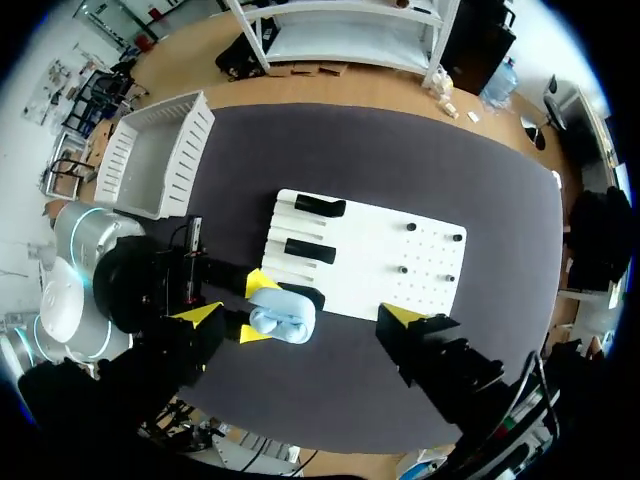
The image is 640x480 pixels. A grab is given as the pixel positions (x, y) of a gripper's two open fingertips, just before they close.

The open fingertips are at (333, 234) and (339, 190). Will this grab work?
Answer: Yes

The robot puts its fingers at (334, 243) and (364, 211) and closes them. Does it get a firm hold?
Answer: No

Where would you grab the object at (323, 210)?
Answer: [[317, 223], [324, 194]]

